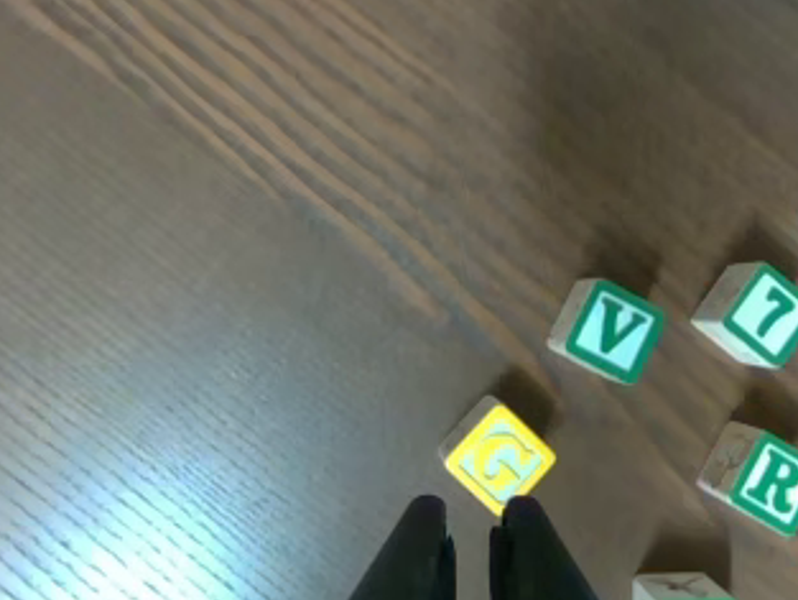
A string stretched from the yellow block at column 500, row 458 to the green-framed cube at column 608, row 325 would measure 6.1 cm.
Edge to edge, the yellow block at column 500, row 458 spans 3.0 cm.
